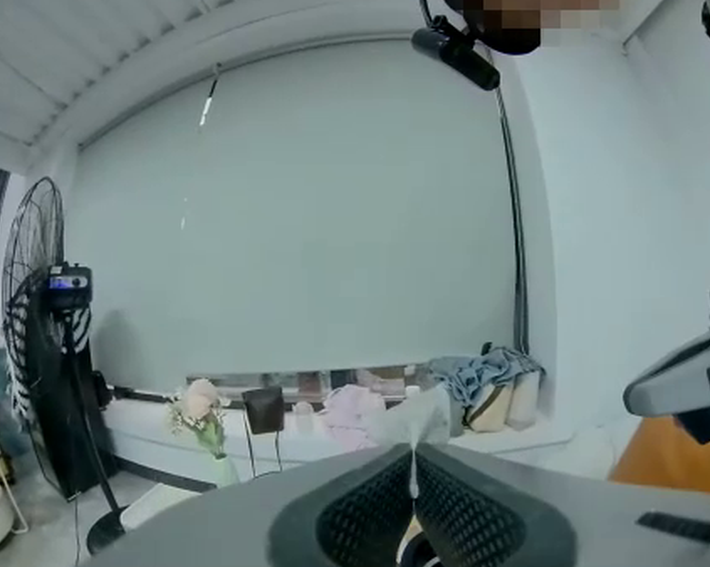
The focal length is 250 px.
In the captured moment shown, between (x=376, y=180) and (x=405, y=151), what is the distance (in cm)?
20.5

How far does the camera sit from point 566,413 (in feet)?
2.245

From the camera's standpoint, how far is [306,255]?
1.196 metres

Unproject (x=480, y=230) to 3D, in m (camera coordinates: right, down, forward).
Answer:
(0.572, -0.262, 1.083)

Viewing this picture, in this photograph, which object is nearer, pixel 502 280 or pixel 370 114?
pixel 502 280

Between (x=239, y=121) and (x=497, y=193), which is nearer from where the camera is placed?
(x=497, y=193)

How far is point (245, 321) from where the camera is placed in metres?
1.219

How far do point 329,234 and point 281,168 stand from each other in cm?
44.5

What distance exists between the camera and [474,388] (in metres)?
0.793

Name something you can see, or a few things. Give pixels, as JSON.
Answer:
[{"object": "black standing fan", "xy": [41, 346]}, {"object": "tea bag", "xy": [415, 426]}]

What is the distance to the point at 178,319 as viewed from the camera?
129.7cm

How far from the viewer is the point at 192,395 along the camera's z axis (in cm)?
48.1

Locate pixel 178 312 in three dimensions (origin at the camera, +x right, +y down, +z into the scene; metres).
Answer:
(-0.967, 0.132, 1.300)

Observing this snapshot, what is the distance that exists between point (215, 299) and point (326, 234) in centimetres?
65.1

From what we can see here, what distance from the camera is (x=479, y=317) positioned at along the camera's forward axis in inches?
41.39

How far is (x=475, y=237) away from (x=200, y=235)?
1392mm

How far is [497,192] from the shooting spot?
1086mm
